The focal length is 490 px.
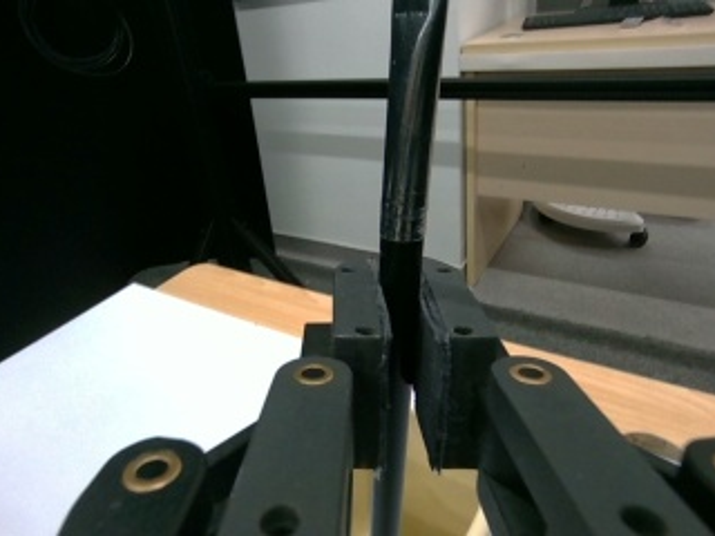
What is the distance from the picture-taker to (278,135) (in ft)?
5.37

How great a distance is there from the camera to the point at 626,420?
14.14 inches

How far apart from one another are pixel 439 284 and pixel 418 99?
0.04 m

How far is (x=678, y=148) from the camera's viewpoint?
3.752 ft

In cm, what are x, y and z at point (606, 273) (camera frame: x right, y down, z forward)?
(81.4, 1.8, 159.4)

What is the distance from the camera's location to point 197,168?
1.38 meters

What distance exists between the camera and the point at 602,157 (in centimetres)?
123.4

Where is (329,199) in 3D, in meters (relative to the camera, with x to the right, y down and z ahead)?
(-0.096, -0.234, 1.667)

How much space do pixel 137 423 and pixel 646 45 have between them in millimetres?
1199

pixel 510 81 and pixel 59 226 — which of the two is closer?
pixel 510 81

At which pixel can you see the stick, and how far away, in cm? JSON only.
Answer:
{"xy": [407, 146], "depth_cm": 8.0}

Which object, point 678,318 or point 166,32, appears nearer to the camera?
point 166,32

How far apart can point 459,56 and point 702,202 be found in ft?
2.27

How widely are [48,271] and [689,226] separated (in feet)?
6.79

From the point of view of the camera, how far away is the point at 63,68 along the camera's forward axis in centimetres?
107.4

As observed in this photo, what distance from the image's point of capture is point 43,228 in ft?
3.59

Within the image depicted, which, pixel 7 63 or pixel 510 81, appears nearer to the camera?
pixel 510 81

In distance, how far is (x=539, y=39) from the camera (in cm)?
116.5
